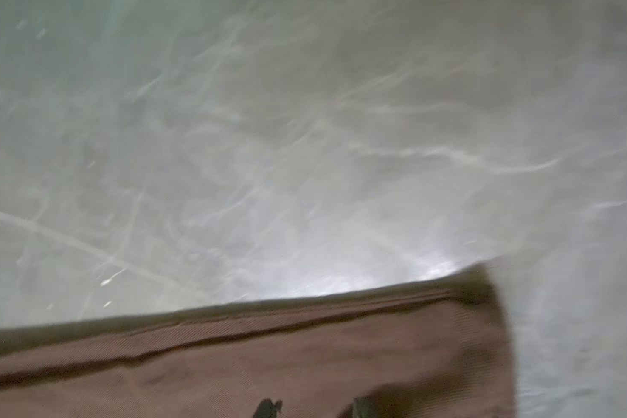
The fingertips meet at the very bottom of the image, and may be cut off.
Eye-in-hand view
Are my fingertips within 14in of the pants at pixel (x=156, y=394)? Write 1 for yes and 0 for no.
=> 1
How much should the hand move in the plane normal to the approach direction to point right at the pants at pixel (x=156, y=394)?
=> left: 4.2in and down: 3.6in
